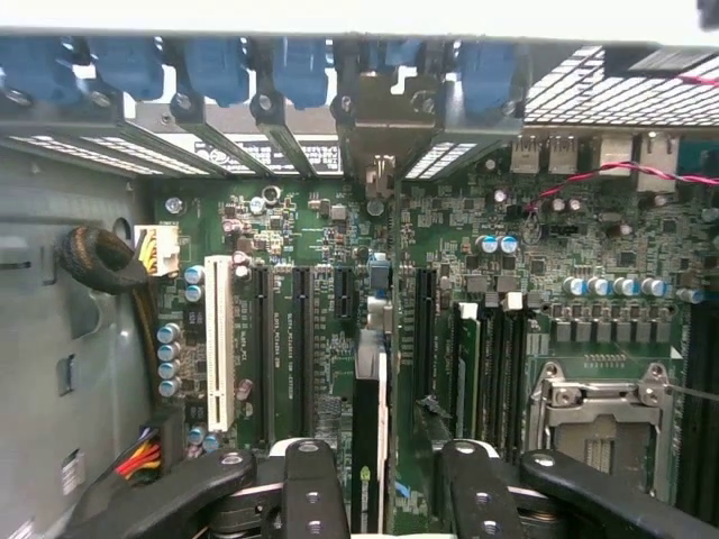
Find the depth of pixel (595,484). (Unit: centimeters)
9.0
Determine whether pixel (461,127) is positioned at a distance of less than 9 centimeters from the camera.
No.
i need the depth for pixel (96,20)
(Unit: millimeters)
69
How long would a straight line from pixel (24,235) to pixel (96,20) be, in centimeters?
10.4
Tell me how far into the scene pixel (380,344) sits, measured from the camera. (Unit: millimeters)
161
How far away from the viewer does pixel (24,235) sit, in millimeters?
143
